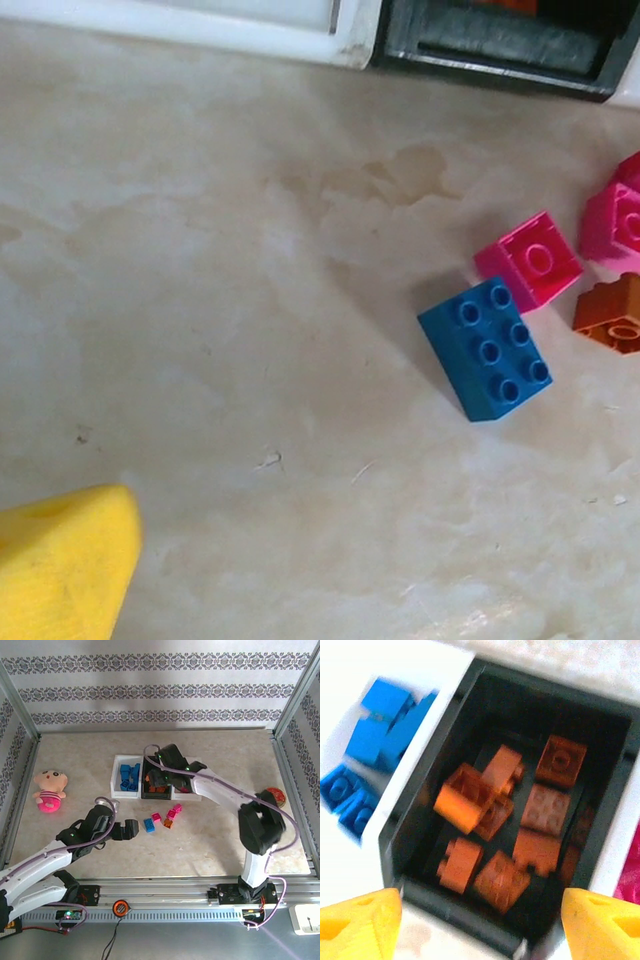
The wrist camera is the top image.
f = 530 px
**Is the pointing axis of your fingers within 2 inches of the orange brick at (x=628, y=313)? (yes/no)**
No

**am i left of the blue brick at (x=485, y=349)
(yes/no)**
Yes

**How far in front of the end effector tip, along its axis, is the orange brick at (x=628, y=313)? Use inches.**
4.9

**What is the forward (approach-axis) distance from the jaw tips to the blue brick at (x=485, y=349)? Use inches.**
4.0

